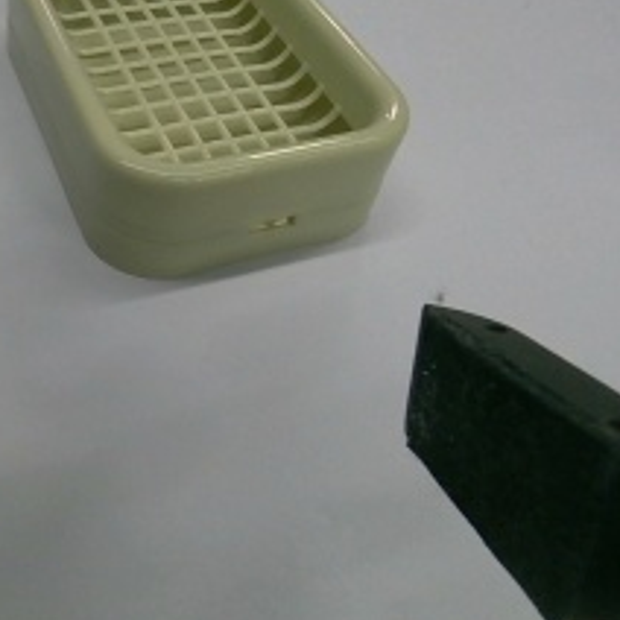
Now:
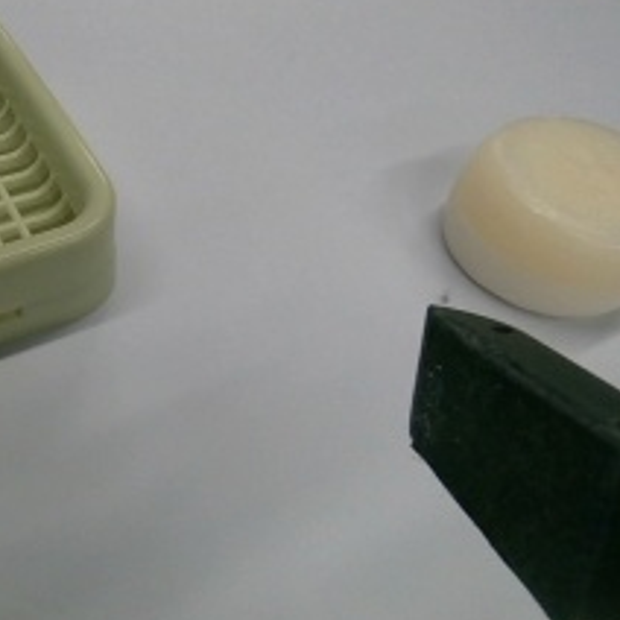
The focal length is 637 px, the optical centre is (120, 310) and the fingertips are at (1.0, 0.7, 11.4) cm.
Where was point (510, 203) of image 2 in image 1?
out of view
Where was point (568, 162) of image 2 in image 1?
out of view
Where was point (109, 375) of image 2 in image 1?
[377, 299]
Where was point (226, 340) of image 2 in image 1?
[497, 279]
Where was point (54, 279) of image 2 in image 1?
[331, 188]
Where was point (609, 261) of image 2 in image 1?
out of view
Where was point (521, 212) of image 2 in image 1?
out of view
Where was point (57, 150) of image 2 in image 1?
[327, 58]
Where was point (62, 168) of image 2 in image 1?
[334, 77]
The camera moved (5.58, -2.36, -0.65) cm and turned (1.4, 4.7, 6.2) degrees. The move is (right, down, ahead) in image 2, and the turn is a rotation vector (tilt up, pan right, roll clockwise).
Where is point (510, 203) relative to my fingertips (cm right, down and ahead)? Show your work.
Same point in image 1: out of view, so can't triangulate
Depth ≈ 18.9 cm
Right of the camera = (x − centre x) × depth / focal length = (510 − 120) × 18.9 / 637 = 11.6 cm
Down from the camera = (y − centre y) × depth / focal length = (203 − 310) × 18.9 / 637 = -3.2 cm
Offset = (right, down, depth) − fingertips = (11.6, -3.2, 18.9) − (1.0, 0.7, 11.4) = (10.6, -3.9, 7.5) cm
Between the fingers? no
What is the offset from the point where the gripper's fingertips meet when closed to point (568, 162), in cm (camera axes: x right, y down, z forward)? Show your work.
Same point in image 1: out of view, so can't triangulate
Depth ≈ 19.6 cm
Right of the camera ≈ 14.0 cm
Down from the camera ≈ -4.6 cm
Offset = (right, down, depth) − fingertips = (14.0, -4.6, 19.6) − (1.0, 0.7, 11.4) = (13.0, -5.3, 8.2) cm
Between the fingers? no
